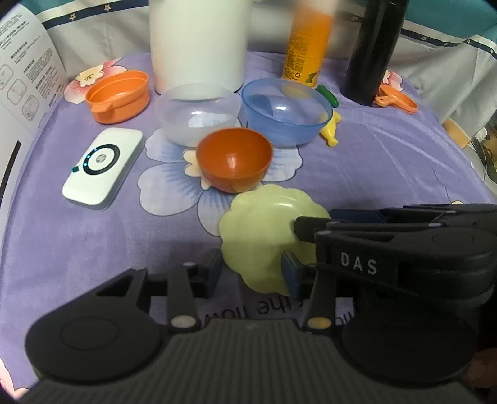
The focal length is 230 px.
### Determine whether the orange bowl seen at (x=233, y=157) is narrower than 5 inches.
yes

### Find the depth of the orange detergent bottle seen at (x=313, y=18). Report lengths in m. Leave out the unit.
0.215

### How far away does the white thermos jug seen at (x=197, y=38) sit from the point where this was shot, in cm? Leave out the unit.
22.0

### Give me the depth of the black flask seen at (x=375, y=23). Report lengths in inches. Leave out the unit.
9.1

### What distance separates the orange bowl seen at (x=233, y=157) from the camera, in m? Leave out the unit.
0.208

